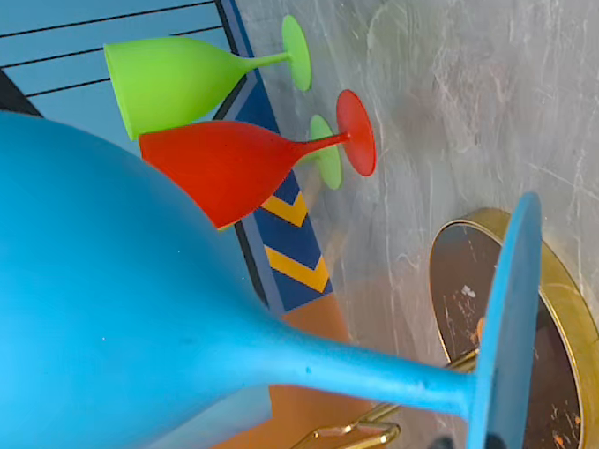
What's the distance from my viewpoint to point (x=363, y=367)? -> Approx. 0.105 meters.
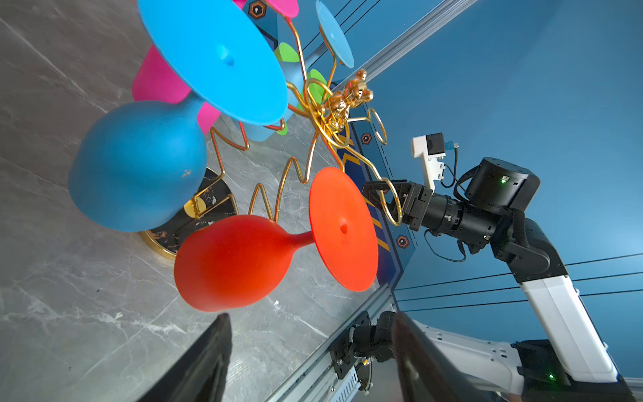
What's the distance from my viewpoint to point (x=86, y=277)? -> Approx. 0.263 meters.
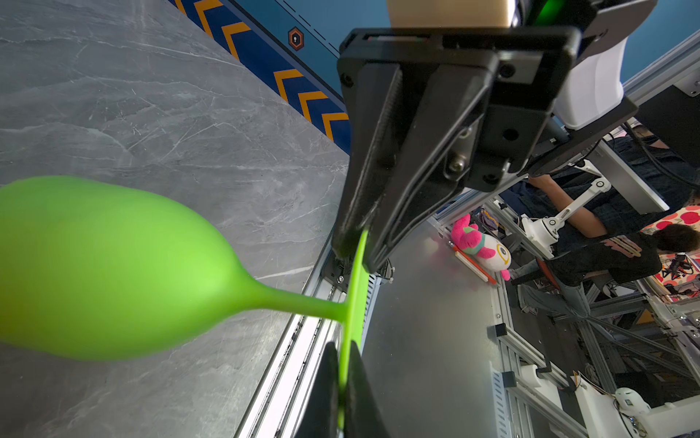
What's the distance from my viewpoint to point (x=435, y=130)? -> Approx. 0.094 meters.
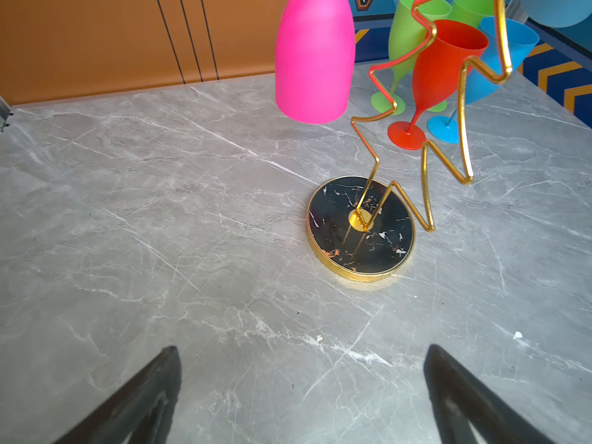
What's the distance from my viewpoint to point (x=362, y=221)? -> Approx. 0.348 meters.
